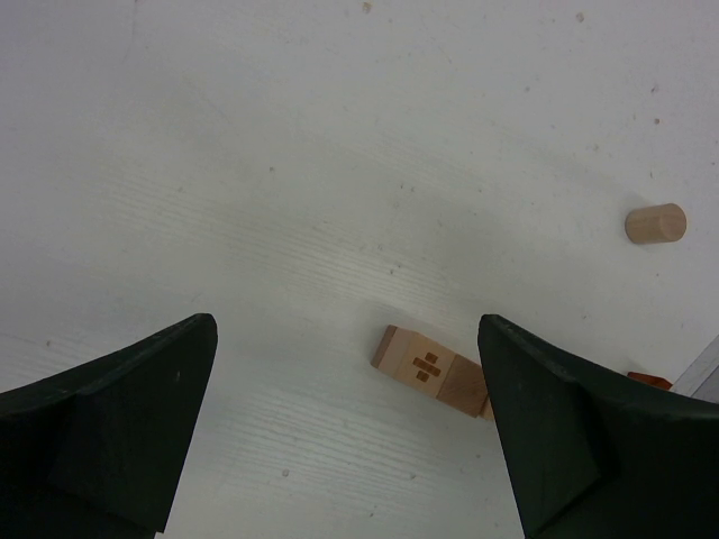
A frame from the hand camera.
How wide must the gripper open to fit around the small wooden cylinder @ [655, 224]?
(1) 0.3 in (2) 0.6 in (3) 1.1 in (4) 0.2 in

(3) 1.1 in

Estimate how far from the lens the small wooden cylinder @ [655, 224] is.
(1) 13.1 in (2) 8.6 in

(1) 13.1 in

